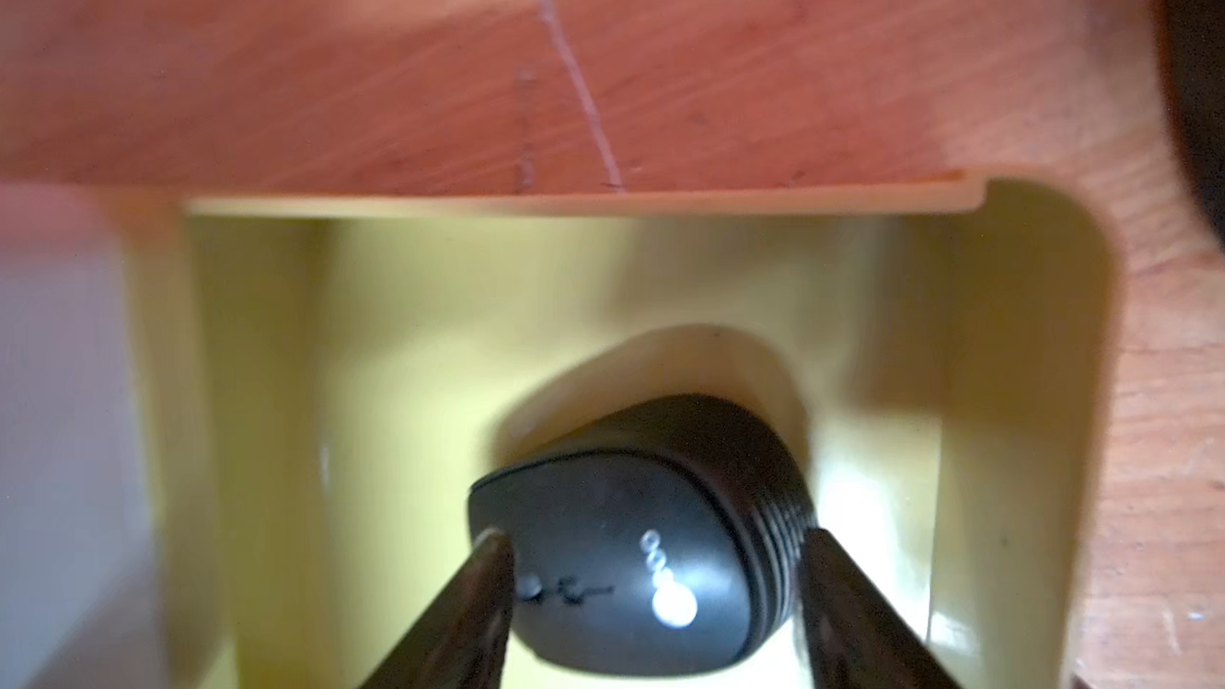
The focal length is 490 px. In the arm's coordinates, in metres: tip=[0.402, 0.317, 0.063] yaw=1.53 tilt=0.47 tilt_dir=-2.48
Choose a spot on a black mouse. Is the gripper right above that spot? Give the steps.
Black mouse: at (657, 516)
Where the gripper would land: (684, 524)
Error right in the picture ≈ -0.006 m
Error up in the picture ≈ 0.001 m
Picture right, in the arm's axes = (cos(yaw), sin(yaw)) = (cos(1.53), sin(1.53)) = (0.041, 0.999)
Picture up, in the arm's axes = (-sin(yaw), cos(yaw)) = (-0.999, 0.041)
Move = error right * picture right + error up * picture up = -0.006 * (0.041, 0.999) + 0.001 * (-0.999, 0.041) = (-0.001, -0.006) m
Goal = tip + move = (0.402, 0.317) + (-0.001, -0.006) = (0.401, 0.311) m
Length of the move = sqrt((-0.001)^2 + (-0.006)^2) = 0.006 m
Lined up (within 0.02 m)? 0.006 < 0.02, so yes
